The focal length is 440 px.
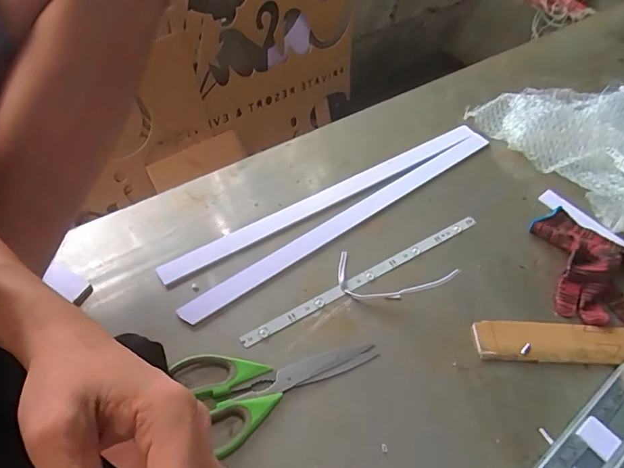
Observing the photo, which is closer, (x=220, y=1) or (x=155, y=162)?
(x=220, y=1)

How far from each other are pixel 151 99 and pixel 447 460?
1.13 metres

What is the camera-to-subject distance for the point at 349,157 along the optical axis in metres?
0.70

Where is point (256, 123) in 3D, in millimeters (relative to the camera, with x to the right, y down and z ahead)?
(-184, -365, 1449)

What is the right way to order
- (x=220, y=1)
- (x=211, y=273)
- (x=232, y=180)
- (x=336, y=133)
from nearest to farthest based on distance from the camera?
(x=211, y=273) < (x=232, y=180) < (x=336, y=133) < (x=220, y=1)

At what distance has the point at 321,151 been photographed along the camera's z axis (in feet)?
2.26

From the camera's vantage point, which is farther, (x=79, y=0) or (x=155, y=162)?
(x=155, y=162)

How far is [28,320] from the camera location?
21.4cm

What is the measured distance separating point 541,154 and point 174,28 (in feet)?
2.89

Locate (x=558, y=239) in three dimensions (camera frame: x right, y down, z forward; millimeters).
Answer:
(320, 6, 604)

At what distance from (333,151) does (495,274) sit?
29.3cm

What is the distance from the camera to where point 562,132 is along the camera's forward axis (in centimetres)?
70.0

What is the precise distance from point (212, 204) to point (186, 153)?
0.82 meters

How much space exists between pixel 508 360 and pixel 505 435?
81mm

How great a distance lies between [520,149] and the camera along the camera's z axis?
2.305 ft

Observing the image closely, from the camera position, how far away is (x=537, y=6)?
1.37 metres

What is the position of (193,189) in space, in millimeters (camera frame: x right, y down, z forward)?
(-166, -63, 606)

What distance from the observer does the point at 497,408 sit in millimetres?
479

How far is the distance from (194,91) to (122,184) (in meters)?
0.34

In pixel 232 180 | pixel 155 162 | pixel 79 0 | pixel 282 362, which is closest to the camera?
pixel 79 0

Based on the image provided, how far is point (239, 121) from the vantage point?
4.598ft

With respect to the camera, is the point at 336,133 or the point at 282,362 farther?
the point at 336,133

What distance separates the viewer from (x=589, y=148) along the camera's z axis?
2.264 ft
